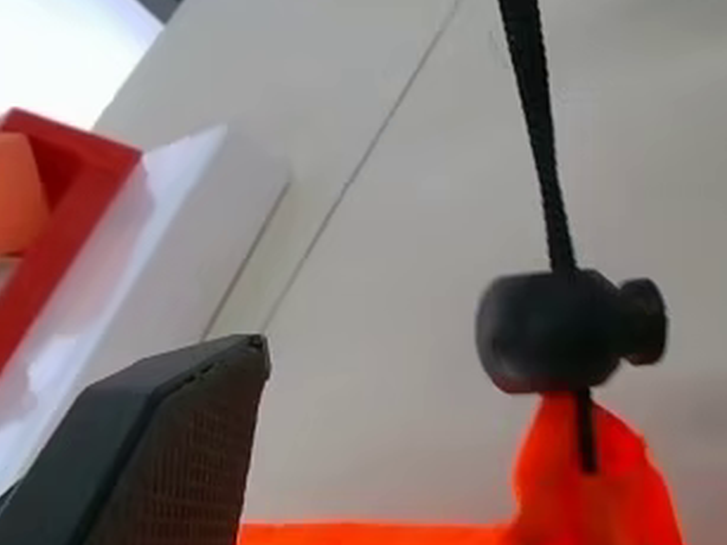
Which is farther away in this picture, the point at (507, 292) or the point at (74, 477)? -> point at (507, 292)
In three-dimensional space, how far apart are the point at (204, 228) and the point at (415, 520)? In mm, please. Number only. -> 194
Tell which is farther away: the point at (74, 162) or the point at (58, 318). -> point at (74, 162)
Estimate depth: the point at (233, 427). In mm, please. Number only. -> 92
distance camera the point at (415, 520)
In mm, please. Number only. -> 202
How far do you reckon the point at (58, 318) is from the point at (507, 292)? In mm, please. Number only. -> 315
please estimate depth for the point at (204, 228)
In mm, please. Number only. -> 369
